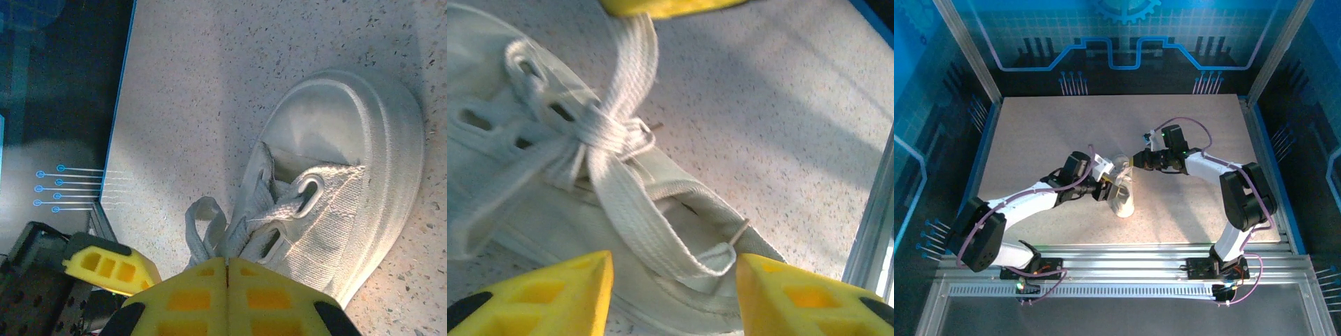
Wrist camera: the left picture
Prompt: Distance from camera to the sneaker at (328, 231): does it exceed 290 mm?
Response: nope

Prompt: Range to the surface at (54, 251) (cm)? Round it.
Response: around 17 cm

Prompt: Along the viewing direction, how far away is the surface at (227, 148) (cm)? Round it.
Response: around 27 cm

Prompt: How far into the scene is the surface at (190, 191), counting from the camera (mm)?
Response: around 328 mm

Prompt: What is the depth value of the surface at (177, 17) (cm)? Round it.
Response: around 39 cm

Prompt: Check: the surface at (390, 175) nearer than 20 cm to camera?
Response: yep

